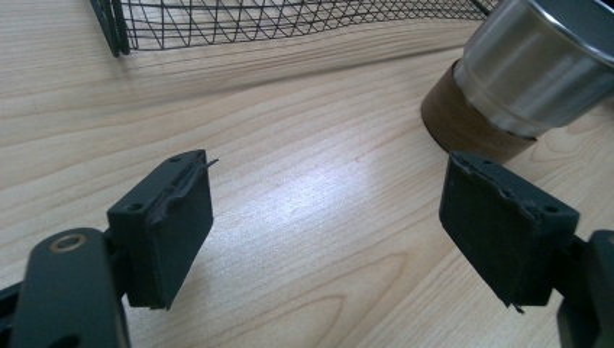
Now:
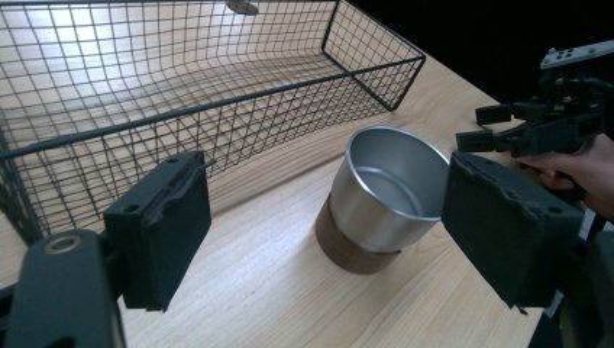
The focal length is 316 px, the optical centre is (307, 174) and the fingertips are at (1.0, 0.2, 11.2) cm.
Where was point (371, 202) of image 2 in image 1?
[552, 38]
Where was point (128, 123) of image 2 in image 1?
out of view
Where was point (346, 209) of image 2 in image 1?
[502, 62]
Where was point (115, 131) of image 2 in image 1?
out of view
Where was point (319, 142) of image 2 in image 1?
[419, 32]
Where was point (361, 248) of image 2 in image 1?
[492, 125]
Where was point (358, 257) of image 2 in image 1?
[484, 138]
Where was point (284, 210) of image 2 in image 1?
[385, 88]
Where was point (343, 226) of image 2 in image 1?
[479, 93]
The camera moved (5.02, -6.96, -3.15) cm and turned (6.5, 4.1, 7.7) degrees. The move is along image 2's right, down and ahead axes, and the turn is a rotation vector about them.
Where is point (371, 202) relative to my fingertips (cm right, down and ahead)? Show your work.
In image 1: (552, 38)
Lens distortion: small
Corrected for the turn = (552, 38) rotated by (-6.5, -4.1, -7.7) degrees = (492, 57)
Shift in y = 57 - 202 = -145 px
Pixels from centre = 57 - 174 = -117 px
Depth = (focal length * move down - pixels from centre * move ahead) / shift = (316 * (-6.96) - (-117) * (-3.15)) / (-145) = (-2199.36 - 368.55) / (-145) = -2567.91 / (-145) = 17.7 cm
Right of the camera = (x - centre x) * depth / focal length = (371 - 307) * 17.7 / 316 = 3.6 cm
Down from the camera = (y - centre y) * depth / focal length = (202 - 174) * 17.7 / 316 = 1.6 cm
From the fingertips = (right, down, depth) - fingertips = (3.6, 1.6, 17.7) - (1.0, 0.2, 11.2) = (2.6, 1.4, 6.5) cm
Would closing now pinch that exact spot? no
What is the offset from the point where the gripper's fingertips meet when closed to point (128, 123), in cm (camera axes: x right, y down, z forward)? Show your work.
In image 1: out of view, so can't triangulate
Depth: about 16.0 cm
Right of the camera = (x - centre x) * depth / focal length = (128 - 307) * 16.0 / 316 = -9.1 cm
Down from the camera = (y - centre y) * depth / focal length = (123 - 174) * 16.0 / 316 = -2.6 cm
From the fingertips = (right, down, depth) - fingertips = (-9.1, -2.6, 16.0) - (1.0, 0.2, 11.2) = (-10.1, -2.8, 4.8) cm
Would closing now pinch that exact spot? no
